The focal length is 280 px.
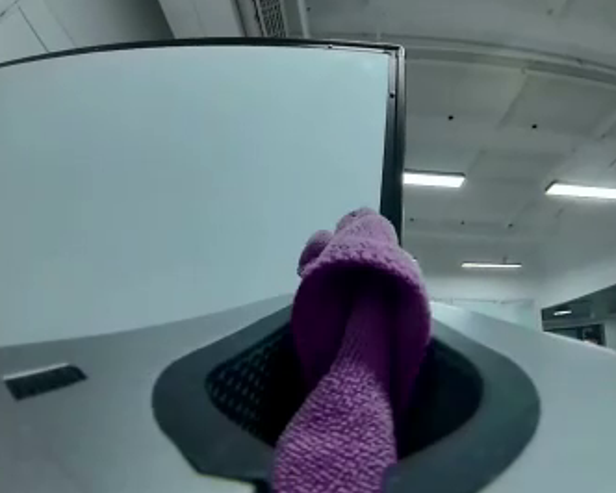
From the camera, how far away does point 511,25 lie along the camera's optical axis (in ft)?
4.154

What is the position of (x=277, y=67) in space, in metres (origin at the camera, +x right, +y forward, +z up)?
(-0.047, 0.311, 0.224)

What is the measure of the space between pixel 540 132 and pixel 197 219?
362.2 cm

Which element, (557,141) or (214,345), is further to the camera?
(557,141)

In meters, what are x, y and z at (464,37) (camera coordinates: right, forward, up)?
(1.167, 1.490, 1.519)

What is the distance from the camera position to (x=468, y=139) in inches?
110.06

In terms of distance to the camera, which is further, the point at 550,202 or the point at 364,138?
the point at 550,202

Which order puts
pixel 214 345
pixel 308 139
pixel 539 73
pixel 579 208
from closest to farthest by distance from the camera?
pixel 214 345, pixel 308 139, pixel 539 73, pixel 579 208

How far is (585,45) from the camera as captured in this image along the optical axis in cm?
115.0

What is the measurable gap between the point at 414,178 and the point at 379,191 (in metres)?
2.601

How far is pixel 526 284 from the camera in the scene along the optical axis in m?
4.764

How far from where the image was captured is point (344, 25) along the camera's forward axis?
1.673 metres

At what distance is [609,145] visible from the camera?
2.110 meters

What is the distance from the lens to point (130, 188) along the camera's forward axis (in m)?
0.277

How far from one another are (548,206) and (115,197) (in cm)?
530.6

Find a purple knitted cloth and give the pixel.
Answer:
(355, 288)

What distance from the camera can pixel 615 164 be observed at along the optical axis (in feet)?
7.422

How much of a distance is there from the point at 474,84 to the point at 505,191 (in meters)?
2.324
